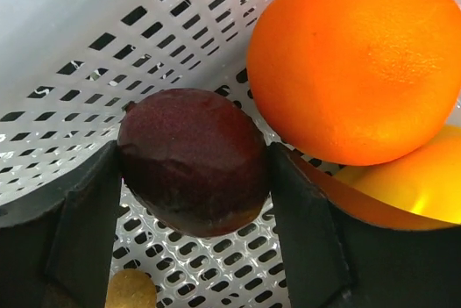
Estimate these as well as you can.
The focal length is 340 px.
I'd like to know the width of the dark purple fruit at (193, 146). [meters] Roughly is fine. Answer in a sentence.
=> The estimated width of the dark purple fruit at (193, 146) is 0.06 m.
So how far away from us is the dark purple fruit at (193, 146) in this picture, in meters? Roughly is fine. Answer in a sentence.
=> The distance between the lens and the dark purple fruit at (193, 146) is 0.12 m.
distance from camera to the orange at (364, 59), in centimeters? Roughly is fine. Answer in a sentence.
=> The camera sees the orange at (364, 59) at a depth of 11 cm.
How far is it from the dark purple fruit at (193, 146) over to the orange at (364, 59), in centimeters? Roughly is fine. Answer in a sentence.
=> Measured in 3D, the distance from the dark purple fruit at (193, 146) to the orange at (364, 59) is 6 cm.
